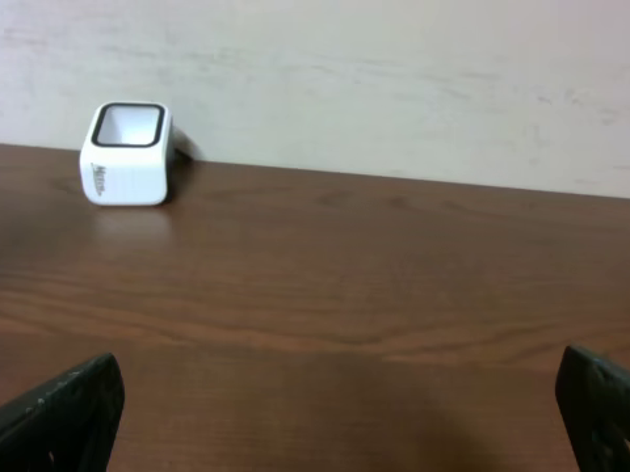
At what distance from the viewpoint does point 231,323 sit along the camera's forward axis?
1.115ft

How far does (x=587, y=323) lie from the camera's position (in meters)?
0.36

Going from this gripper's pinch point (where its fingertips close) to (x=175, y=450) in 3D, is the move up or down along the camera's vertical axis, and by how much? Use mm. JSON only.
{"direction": "down", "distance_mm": 89}

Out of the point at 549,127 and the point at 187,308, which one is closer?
the point at 187,308

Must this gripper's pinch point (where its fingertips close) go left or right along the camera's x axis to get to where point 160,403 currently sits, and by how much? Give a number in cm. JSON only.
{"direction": "left", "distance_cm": 10.2}

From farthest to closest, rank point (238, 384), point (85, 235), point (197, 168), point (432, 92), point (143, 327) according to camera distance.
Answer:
point (197, 168), point (432, 92), point (85, 235), point (143, 327), point (238, 384)

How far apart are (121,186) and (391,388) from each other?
356mm

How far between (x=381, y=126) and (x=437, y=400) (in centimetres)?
39.1

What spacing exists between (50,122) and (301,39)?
366 millimetres

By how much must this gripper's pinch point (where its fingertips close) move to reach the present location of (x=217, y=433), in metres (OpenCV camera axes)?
(-0.063, 0.085, 0.164)

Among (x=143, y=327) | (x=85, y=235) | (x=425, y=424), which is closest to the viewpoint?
(x=425, y=424)

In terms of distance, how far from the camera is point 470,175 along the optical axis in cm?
60.3

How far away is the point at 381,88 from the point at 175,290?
364mm

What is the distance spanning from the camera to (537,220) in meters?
0.52

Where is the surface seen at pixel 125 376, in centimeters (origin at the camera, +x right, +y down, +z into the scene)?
(-12.7, 9.5, 29.1)

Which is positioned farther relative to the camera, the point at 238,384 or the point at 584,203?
the point at 584,203

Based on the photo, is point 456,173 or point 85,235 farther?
point 456,173

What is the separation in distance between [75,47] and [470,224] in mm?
542

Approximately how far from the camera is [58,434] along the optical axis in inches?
2.90

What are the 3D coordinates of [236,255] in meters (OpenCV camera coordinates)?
(-0.076, 0.019, 0.421)

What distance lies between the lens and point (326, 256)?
427 millimetres

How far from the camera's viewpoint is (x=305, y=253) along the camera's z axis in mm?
429

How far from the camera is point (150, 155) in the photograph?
46.8 centimetres

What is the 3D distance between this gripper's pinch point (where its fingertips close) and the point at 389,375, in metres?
0.22

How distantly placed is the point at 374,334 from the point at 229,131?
1.242 feet

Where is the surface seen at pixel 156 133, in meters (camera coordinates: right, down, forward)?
(-0.180, -0.118, 0.495)

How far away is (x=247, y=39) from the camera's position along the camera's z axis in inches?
20.98
